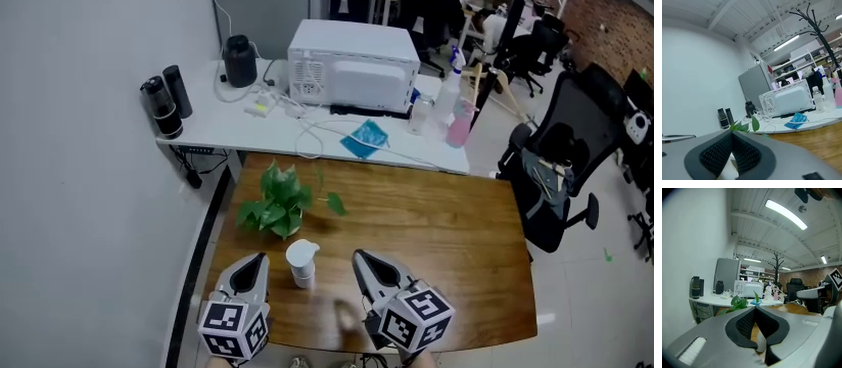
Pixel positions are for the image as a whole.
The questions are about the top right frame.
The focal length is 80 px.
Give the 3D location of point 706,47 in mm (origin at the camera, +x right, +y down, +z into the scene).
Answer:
(-727, -736, 1024)

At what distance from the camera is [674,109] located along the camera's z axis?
0.45 meters

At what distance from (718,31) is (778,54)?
2867mm

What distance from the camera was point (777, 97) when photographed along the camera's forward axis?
0.68 metres

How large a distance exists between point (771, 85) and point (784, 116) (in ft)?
1.92

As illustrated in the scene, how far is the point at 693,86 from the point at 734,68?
3.038ft

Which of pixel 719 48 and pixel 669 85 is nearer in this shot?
pixel 669 85

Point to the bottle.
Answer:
(729, 168)

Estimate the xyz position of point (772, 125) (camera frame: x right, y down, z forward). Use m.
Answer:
(0.170, 0.272, 0.566)

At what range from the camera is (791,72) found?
10.004 ft

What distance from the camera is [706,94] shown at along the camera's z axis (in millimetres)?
794

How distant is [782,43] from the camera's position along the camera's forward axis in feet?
8.56

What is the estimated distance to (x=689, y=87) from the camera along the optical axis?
64.4 cm

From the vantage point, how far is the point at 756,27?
1.93 m

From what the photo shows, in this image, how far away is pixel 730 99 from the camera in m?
1.09

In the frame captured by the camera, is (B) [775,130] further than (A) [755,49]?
No

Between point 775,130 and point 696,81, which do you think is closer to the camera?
point 775,130

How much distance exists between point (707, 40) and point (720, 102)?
119.0 centimetres
